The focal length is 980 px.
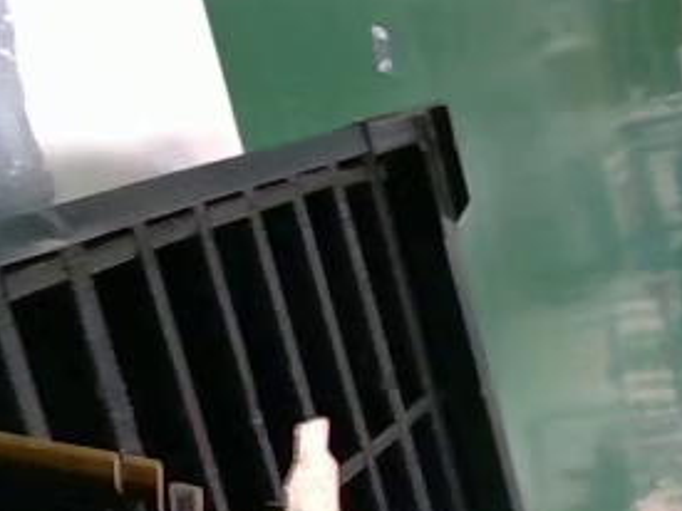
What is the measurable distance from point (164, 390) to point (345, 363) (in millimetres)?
132

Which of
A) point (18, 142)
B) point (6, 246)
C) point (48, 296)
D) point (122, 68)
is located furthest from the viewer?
point (122, 68)

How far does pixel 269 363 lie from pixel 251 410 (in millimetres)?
34

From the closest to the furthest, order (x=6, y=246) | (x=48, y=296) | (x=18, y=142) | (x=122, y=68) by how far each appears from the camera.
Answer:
(x=6, y=246) → (x=48, y=296) → (x=18, y=142) → (x=122, y=68)

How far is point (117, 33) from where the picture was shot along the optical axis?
1.899 feet

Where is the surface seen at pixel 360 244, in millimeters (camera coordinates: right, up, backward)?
(10, 6, -547)

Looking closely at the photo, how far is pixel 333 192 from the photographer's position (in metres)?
0.52

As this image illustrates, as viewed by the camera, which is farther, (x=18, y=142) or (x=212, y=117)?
(x=212, y=117)

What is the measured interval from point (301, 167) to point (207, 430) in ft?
0.43

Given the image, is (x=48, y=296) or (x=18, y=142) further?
(x=18, y=142)

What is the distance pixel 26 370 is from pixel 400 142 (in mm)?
266

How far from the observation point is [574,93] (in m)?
3.72

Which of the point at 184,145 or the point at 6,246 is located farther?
the point at 184,145

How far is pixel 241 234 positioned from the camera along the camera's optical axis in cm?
45.4

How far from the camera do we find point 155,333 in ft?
1.29

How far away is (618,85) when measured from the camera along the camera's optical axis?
4.22 metres

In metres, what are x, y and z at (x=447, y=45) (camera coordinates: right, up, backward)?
(0.299, 0.598, -2.827)

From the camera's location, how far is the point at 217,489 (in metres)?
0.41

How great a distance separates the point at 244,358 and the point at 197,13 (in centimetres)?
30.2

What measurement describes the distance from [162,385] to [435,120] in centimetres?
24.3

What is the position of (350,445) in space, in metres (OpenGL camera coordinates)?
(0.004, -0.096, -0.495)

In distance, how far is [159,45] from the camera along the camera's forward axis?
609mm

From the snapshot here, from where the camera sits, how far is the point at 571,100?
12.088 feet
